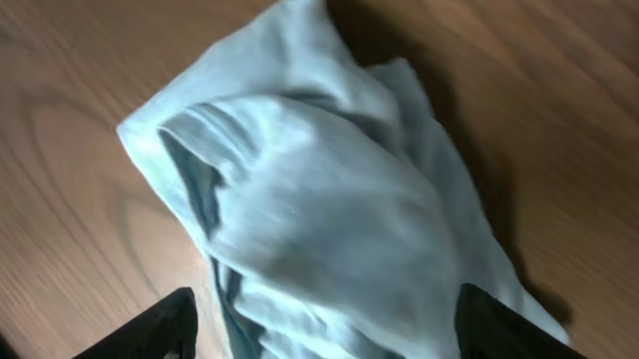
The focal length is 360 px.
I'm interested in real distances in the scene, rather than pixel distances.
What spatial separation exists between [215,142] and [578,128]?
18.0 centimetres

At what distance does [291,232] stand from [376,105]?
0.232ft

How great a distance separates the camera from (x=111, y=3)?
10.14 inches

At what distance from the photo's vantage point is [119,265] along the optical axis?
10.30 inches

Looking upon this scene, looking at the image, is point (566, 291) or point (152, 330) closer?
point (152, 330)

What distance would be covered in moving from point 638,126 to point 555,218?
0.192 feet

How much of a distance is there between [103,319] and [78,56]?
19.4 cm

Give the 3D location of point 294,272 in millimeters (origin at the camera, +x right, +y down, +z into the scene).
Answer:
(-9, 36, 141)

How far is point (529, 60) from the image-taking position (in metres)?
0.188

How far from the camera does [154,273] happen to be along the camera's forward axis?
0.831ft

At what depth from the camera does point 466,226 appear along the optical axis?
0.634 ft

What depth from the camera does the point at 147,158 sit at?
20.2 cm

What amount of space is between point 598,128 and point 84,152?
325 mm

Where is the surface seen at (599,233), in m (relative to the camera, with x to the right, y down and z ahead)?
(0.143, 0.027, 0.181)

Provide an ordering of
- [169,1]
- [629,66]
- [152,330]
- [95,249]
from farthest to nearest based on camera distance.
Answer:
1. [95,249]
2. [169,1]
3. [629,66]
4. [152,330]

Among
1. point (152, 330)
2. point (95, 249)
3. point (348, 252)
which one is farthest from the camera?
point (95, 249)

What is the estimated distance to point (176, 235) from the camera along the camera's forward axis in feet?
0.812

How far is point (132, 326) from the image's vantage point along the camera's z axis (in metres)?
0.071

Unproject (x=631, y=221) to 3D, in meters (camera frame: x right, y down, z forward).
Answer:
(0.156, 0.021, 0.178)

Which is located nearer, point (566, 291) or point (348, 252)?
point (348, 252)

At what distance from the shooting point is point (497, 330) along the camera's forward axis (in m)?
0.073

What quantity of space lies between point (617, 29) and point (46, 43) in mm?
368

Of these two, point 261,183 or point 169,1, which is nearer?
point 261,183
